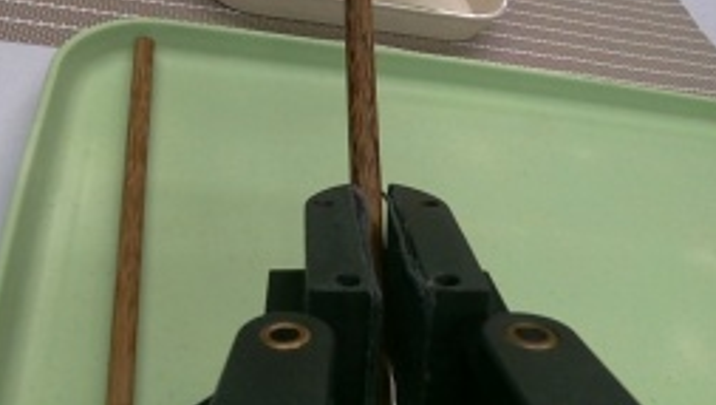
**Depth-wise, which is further back, pixel 295,344 or pixel 250,315?**
Pixel 250,315

**Between pixel 128,341 and pixel 476,80, which is nearer the lens?**
Pixel 128,341

**please estimate depth for pixel 74,227**
16.2 cm

